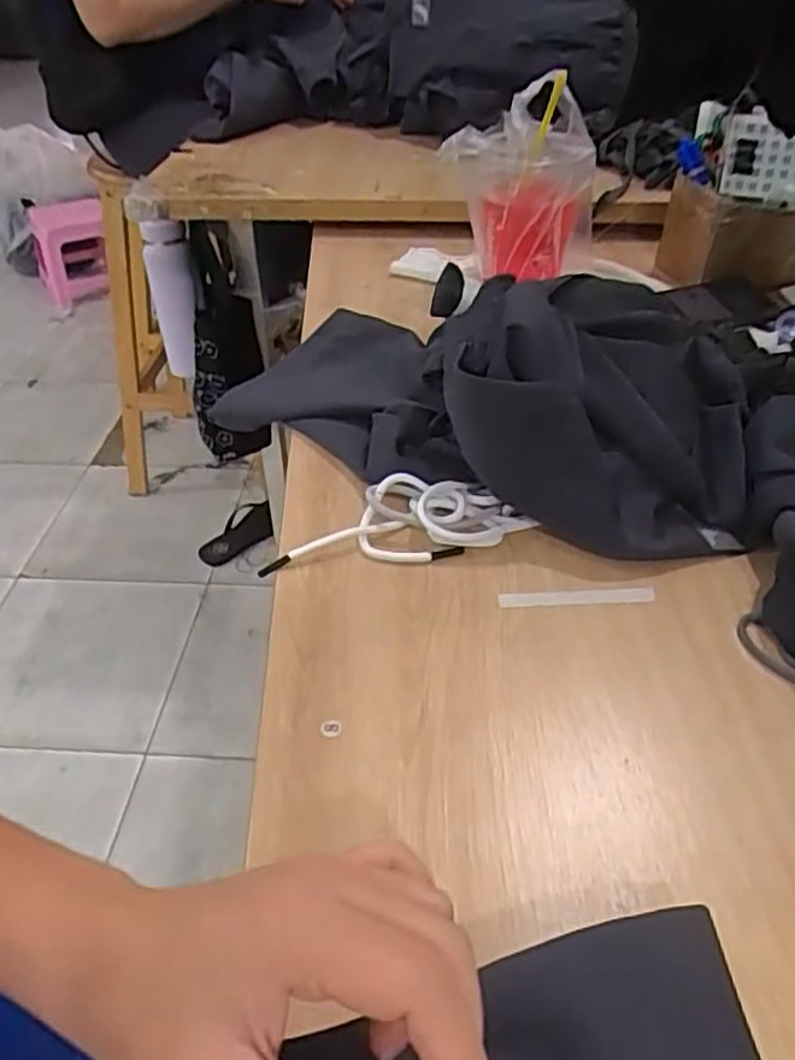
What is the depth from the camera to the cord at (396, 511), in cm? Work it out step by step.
Opposite edges: (259, 575), (536, 523)
True size across the view ≈ 19.3 cm
Size in pixels = √((536 - 259)² + (575 - 523)²) = 282 px
Focal length ≈ 780 px
Depth = focal length × true size / size in pixels = 780 × 19.3 / 282 = 53.4 cm
